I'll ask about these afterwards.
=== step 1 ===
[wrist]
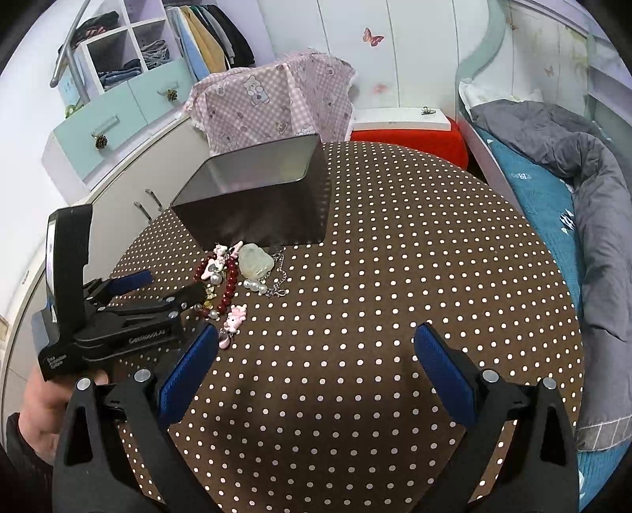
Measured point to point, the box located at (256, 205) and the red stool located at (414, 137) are 1213 mm apart.
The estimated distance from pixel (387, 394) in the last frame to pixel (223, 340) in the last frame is 125 mm.
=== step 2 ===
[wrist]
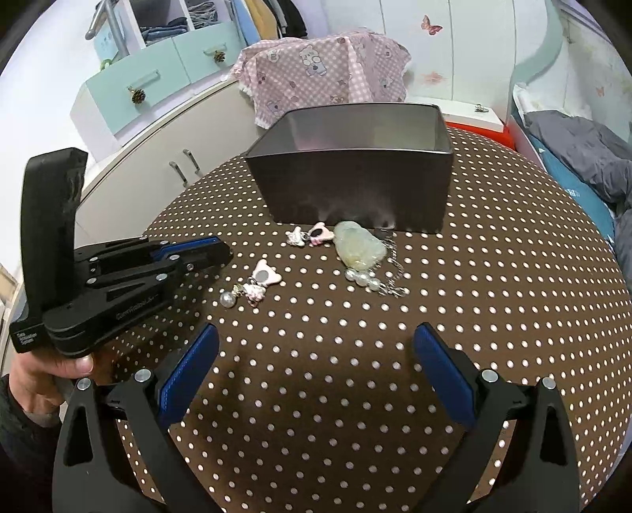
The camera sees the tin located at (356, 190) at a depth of 156 mm.
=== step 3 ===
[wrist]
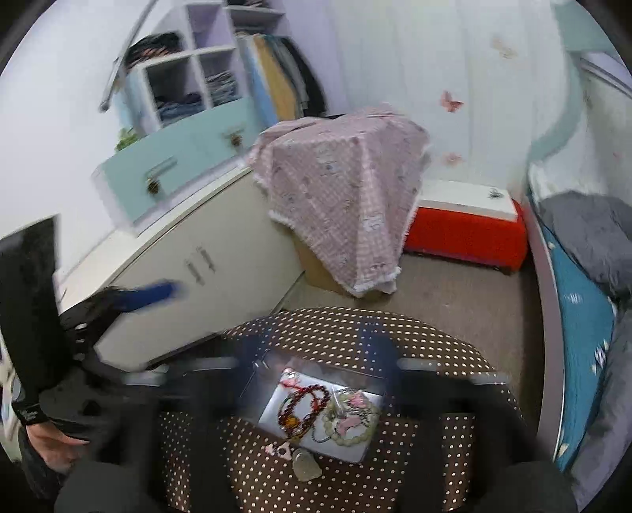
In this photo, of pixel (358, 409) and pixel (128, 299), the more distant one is pixel (358, 409).
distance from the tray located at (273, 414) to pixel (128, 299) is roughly 216 mm
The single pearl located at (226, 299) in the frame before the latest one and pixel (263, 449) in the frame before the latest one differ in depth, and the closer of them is pixel (263, 449) in the frame before the latest one.
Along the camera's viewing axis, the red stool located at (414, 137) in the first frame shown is 1089 mm out.
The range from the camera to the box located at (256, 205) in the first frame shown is 192 mm.
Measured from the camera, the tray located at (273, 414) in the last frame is 255 mm away.
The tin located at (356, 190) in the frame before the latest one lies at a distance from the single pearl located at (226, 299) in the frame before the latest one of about 116 mm.
